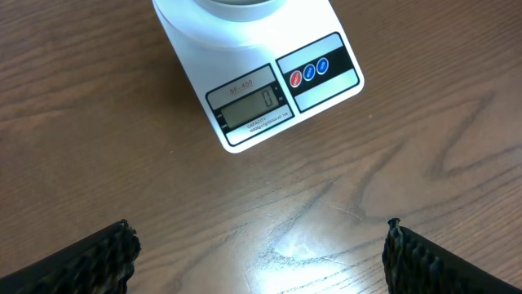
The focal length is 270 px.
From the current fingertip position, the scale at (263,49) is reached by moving one millimetre right, forty-six millimetres up and one hundred ninety millimetres forward.
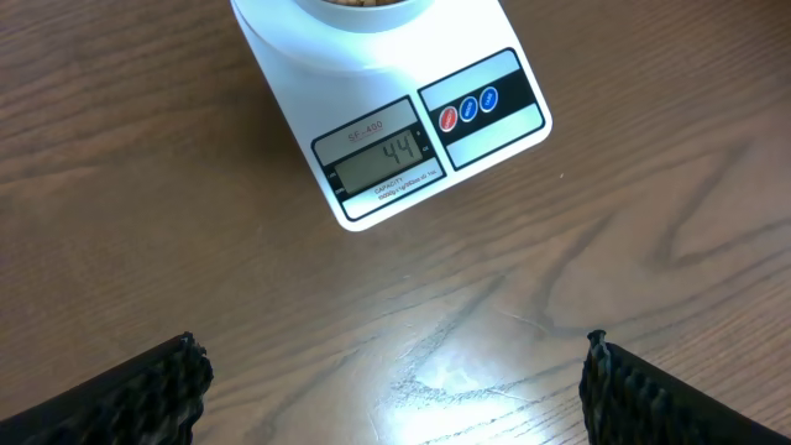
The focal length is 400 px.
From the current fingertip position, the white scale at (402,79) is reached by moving two millimetres right, forty-three millimetres up and one hundred eighty-eight millimetres forward.
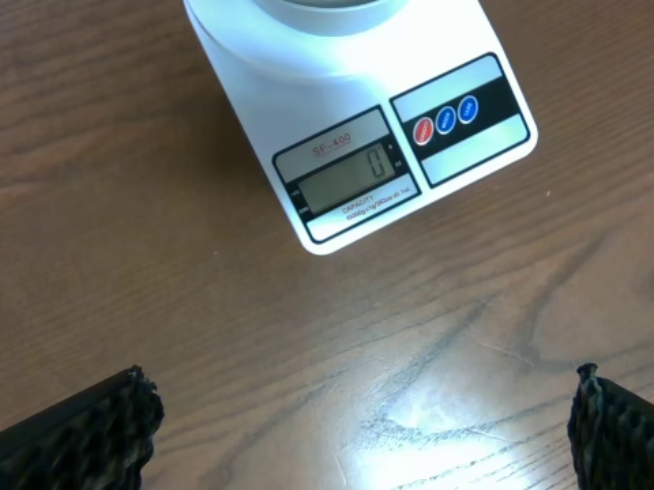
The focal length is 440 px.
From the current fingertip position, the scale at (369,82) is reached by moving one millimetre right, forty-six millimetres up and one hundred ninety millimetres forward.
